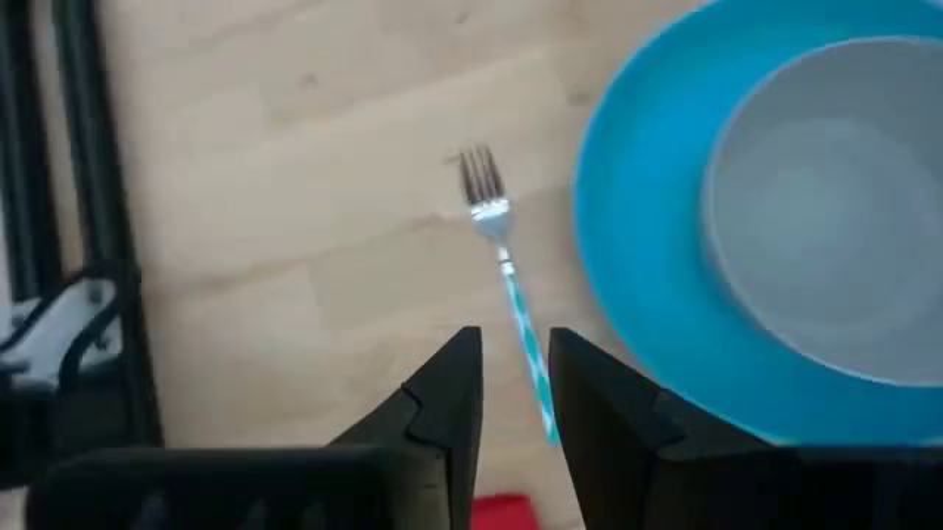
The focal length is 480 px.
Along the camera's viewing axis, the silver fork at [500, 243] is 29 cm out.
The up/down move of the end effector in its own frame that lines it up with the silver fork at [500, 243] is 3 cm down.
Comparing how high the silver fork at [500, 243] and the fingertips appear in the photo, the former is higher.
